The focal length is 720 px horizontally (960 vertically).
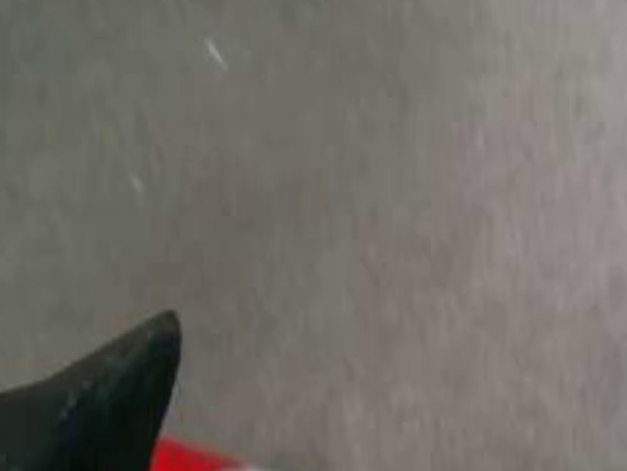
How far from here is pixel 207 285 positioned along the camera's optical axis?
0.752ft

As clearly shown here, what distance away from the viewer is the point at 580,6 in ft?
0.835

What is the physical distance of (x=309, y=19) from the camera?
24.5 cm

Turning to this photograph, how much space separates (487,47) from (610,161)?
0.053 meters

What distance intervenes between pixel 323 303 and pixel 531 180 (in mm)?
79

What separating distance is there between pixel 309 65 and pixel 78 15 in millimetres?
70

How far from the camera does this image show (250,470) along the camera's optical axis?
20.6 centimetres

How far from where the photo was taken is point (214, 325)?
228mm

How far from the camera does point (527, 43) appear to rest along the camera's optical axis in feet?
0.822

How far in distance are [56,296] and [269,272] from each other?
6.1 centimetres

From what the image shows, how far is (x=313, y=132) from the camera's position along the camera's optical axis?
9.41 inches

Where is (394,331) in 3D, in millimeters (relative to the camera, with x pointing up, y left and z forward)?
(-23, -27, 232)

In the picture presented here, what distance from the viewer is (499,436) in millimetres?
229

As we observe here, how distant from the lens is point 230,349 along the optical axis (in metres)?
0.227

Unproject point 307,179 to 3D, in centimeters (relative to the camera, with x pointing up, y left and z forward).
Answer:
(1.3, 0.1, 23.7)

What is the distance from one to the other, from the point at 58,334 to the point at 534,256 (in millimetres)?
151

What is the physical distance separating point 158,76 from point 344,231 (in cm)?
6.7

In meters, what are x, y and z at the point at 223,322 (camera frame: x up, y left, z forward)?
(-0.020, 0.027, 0.228)
